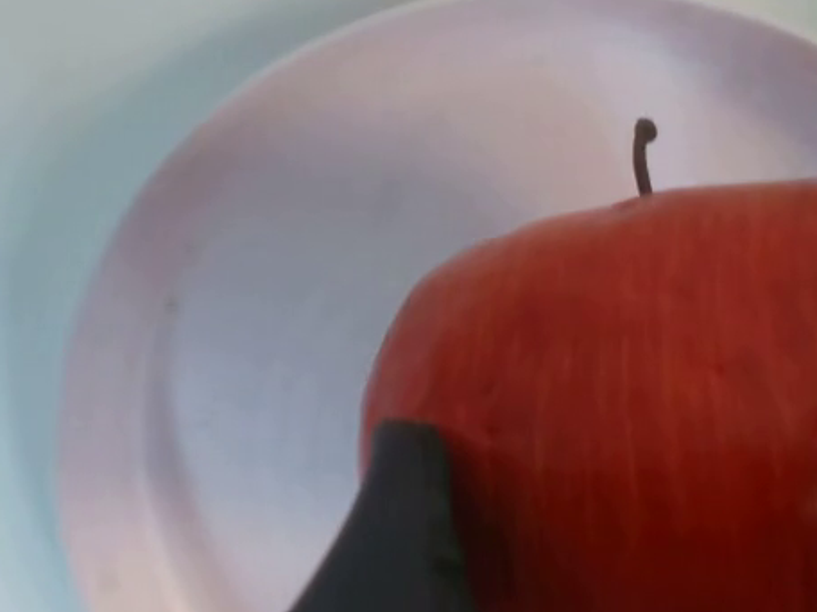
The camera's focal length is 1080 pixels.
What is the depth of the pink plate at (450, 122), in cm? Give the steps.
Physical size ≈ 16.0 cm
Edge pixels: (61, 502), (765, 25)
Apparent size = √((765 − 61)² + (502 − 25)²) = 850 px
Depth = focal length × physical size ÷ apparent size = 1080 × 16.0 ÷ 850 = 20.3 cm
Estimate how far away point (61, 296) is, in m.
0.231
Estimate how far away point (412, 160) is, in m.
0.204
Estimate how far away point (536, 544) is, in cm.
9.6
